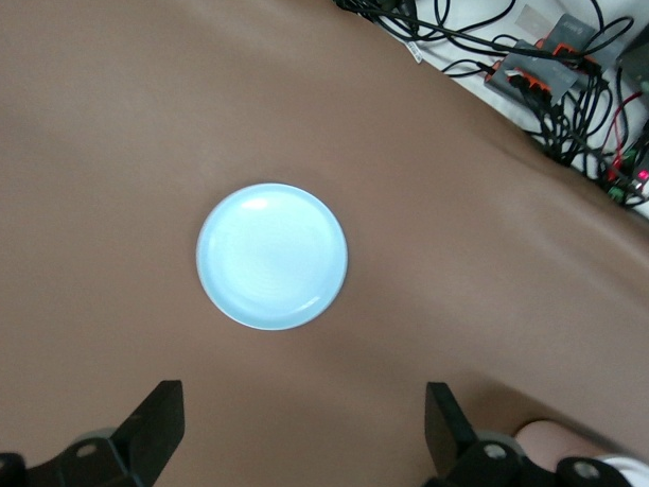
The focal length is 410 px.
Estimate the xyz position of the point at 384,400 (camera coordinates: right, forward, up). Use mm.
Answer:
(83, 565, -218)

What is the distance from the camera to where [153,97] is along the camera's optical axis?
1.666ft

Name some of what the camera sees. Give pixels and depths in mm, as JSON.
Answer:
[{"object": "blue plate", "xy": [272, 256], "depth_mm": 530}]

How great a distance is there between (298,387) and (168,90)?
0.42 meters

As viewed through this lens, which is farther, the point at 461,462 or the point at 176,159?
the point at 176,159

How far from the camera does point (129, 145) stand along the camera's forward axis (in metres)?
0.51

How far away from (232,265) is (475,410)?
15.68 inches

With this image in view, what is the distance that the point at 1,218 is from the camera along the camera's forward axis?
1.635 ft

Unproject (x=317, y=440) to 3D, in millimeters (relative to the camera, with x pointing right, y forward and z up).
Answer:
(-9, 559, -271)

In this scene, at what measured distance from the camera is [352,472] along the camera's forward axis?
22.33 inches

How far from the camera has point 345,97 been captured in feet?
1.75

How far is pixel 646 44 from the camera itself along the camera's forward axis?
0.49 m

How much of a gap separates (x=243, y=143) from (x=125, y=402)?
366mm

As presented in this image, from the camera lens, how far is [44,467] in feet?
0.35

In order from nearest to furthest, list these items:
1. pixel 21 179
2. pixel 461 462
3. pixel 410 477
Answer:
pixel 461 462
pixel 21 179
pixel 410 477

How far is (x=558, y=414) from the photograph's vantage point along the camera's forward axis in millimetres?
595

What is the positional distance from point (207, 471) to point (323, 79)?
54.0 cm
